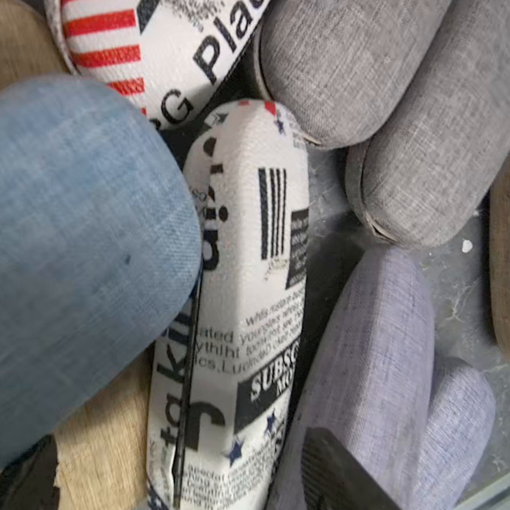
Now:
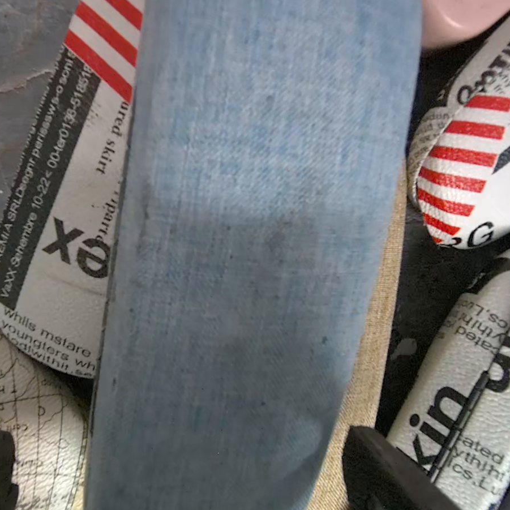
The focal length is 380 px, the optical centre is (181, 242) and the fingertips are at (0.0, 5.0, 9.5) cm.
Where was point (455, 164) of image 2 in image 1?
[95, 36]
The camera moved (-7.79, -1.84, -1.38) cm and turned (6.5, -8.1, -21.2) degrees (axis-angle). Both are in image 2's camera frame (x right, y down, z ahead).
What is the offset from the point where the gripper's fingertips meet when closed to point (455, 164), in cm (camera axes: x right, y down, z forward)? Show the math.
Match in image 1: (95, 36)
Lens distortion: small
With the camera's turn undone = (95, 36) rotated by (-6.5, 8.1, 21.2) degrees = (219, 83)
Shift in x = 219 - 455 = -236 px
Pixels from centre = 219 - 181 = 38 px
Depth = (focal length * move right - pixels from centre * move ahead) / shift = (380 * (-7.79) - 38 * (-1.38)) / (-236) = (-2960.2 - (-52.44)) / (-236) = -2907.76 / (-236) = 12.3 cm
Right of the camera = (x - centre x) * depth / focal length = (455 - 181) * 12.3 / 380 = 8.9 cm
Down from the camera = (y - centre y) * depth / focal length = (164 - 242) * 12.3 / 380 = -2.5 cm
Offset = (right, down, depth) - fingertips = (8.9, -2.5, 12.3) - (0.0, 5.0, 9.5) = (8.9, -7.5, 2.8) cm
Would the fingertips close on that exact spot? no
